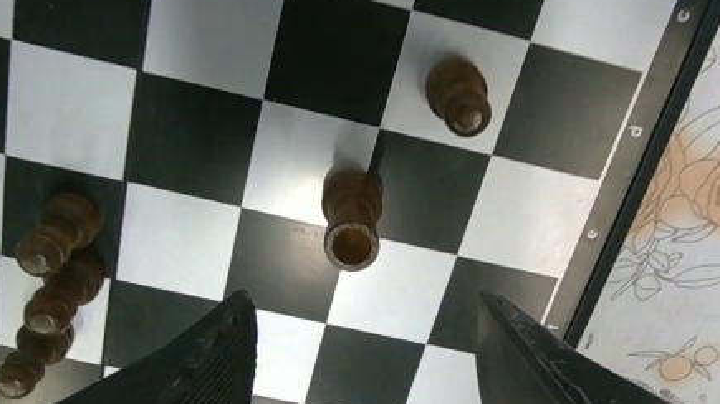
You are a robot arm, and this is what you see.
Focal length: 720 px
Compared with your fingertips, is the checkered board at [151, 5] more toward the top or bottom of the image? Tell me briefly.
The checkered board at [151, 5] is nearer the top of the image than the fingertips.
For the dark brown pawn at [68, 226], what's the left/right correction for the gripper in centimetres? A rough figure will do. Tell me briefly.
Estimate: 8 centimetres left.
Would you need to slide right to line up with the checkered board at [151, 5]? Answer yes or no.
no
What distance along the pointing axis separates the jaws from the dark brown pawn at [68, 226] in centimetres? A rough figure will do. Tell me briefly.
That'd be 4 centimetres.
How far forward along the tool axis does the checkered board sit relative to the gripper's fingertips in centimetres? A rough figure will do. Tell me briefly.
Roughly 7 centimetres.
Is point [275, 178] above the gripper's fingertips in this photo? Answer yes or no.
Yes.
